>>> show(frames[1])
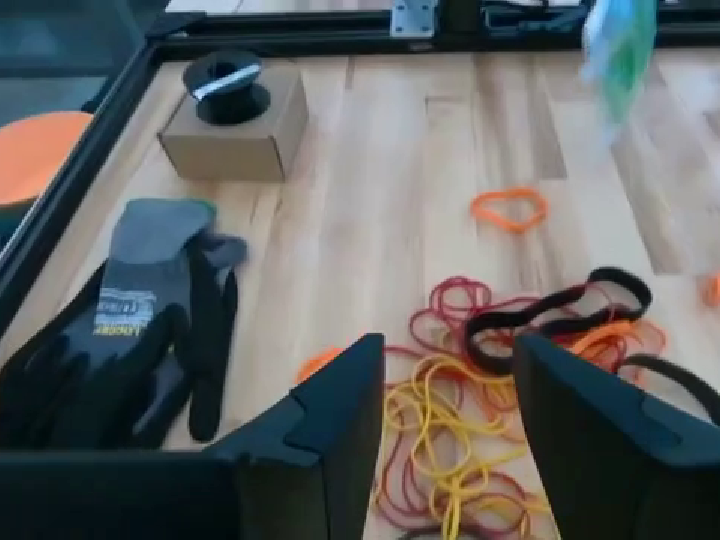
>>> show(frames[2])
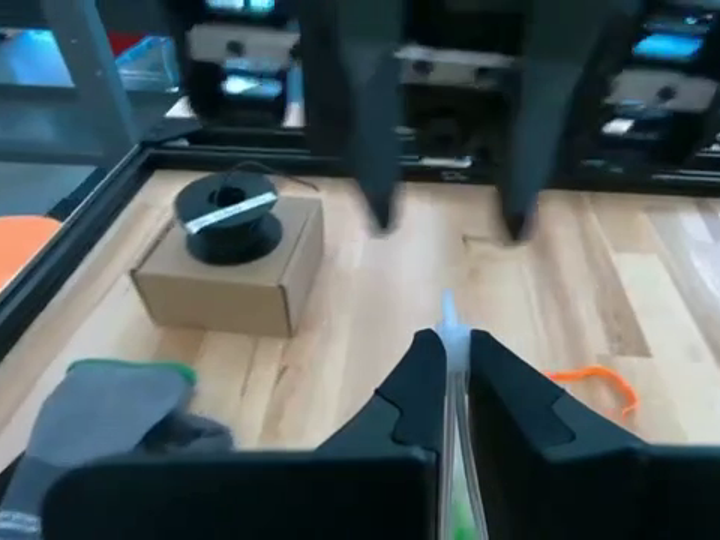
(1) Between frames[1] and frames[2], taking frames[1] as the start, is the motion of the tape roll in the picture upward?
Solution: no
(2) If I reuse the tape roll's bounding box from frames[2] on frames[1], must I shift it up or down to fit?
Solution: up
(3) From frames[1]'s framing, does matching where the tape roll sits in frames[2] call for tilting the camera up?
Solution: yes
